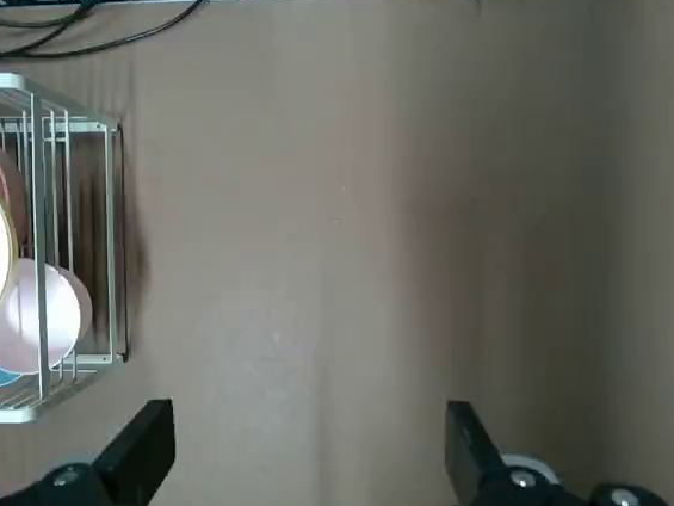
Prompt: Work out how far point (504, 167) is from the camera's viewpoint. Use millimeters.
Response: 571 millimeters.

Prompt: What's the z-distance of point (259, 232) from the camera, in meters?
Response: 0.584 meters.

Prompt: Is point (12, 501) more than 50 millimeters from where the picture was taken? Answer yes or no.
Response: Yes.

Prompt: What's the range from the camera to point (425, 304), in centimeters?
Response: 58.1 centimeters.

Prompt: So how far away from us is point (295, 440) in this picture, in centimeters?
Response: 59.3 centimeters.

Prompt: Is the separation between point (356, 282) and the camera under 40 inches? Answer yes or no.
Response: Yes.

